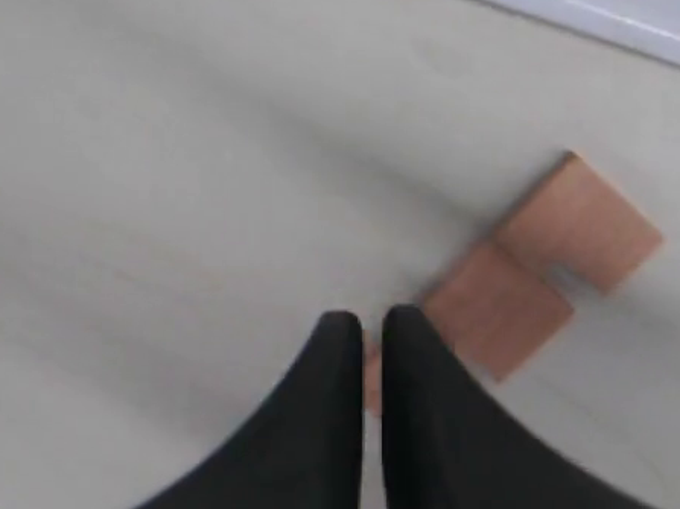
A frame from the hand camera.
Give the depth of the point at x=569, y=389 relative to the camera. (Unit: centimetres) 17.3 centimeters.
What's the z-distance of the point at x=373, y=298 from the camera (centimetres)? 17.4 centimeters.
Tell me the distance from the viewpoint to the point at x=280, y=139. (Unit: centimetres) 16.7 centimeters.
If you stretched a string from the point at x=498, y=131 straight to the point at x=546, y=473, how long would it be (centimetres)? 10.0 centimeters.
